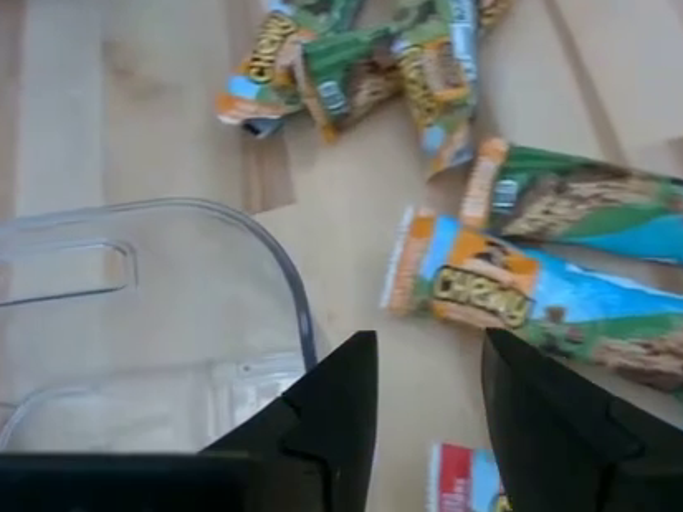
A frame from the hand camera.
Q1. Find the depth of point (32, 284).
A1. 24.6 cm.

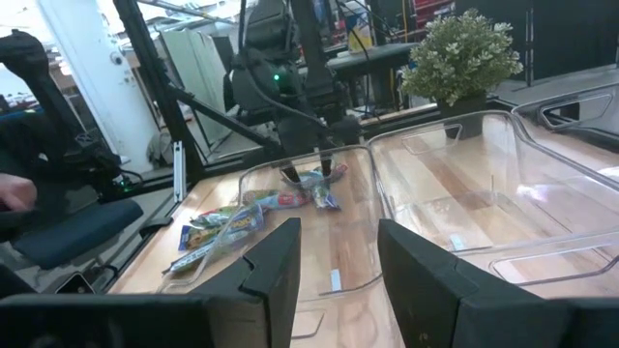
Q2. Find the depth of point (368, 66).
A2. 123.6 cm.

